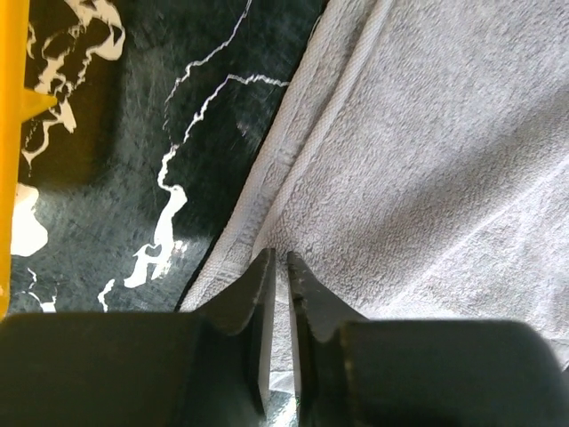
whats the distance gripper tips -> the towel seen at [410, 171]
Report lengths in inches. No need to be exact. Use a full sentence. Right now, the towel seen at [410, 171] is 3 in from the gripper tips.
